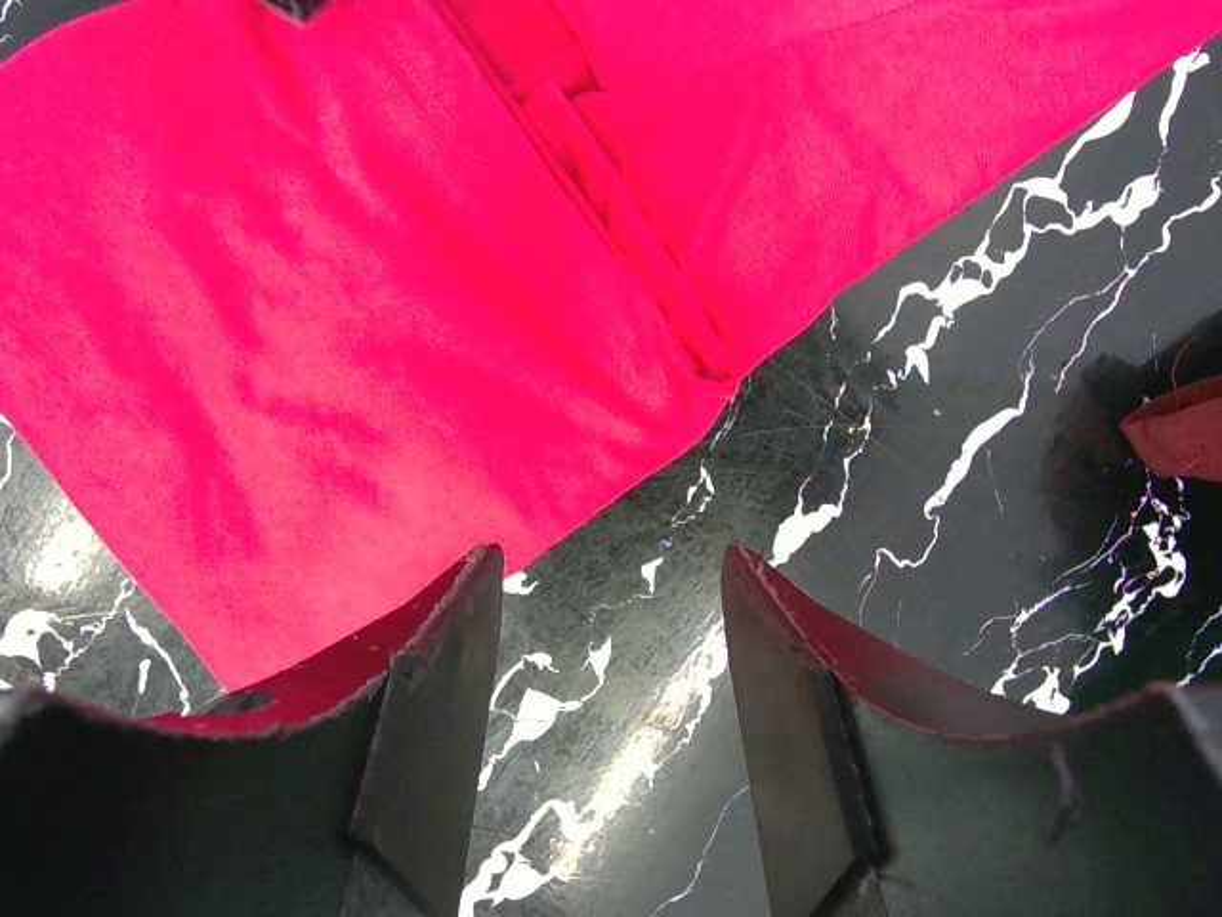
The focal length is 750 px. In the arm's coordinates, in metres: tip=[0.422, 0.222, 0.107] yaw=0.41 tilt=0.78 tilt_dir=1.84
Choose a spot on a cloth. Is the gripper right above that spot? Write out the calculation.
Cloth: pixel (379, 285)
Where the gripper would land: (577, 506)
Error right in the image: about -0.055 m
Error up in the image: about 0.064 m
Image right, in the arm's axes = (cos(yaw), sin(yaw)) = (cos(0.41), sin(0.41)) = (0.917, 0.399)
Image up, in the arm's axes = (-sin(yaw), cos(yaw)) = (-0.399, 0.917)
Move = error right * image right + error up * image up = -0.055 * (0.917, 0.399) + 0.064 * (-0.399, 0.917) = (-0.076, 0.037) m
New position = tip + move = (0.422, 0.222) + (-0.076, 0.037) = (0.346, 0.259) m
Length of the move = sqrt((-0.076)^2 + 0.037^2) = 0.085 m
Lined up (within 0.02 m)? 0.085 >= 0.02, so no
